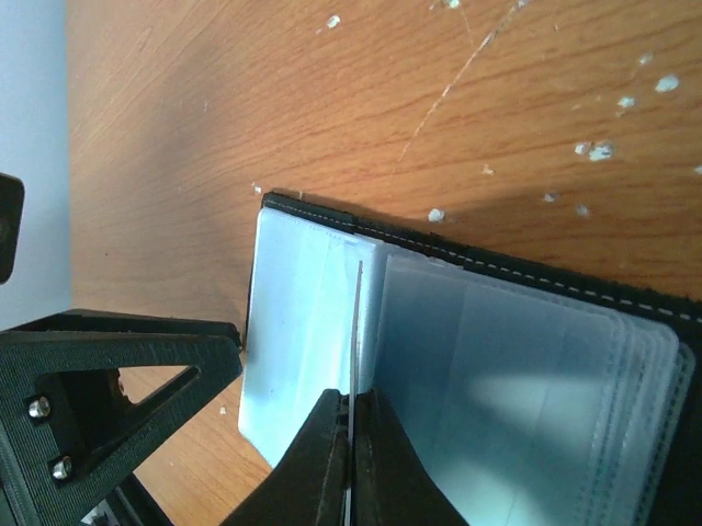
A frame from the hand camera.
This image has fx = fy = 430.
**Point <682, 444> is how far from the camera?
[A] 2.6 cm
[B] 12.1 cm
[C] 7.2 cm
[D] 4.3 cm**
C

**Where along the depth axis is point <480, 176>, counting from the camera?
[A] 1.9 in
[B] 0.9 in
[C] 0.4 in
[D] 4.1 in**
D

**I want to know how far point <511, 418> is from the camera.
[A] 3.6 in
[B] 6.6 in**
A

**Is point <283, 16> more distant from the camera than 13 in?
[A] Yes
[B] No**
B

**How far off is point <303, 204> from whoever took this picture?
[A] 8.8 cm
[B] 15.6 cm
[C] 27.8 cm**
B

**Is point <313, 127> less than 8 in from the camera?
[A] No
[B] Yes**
B

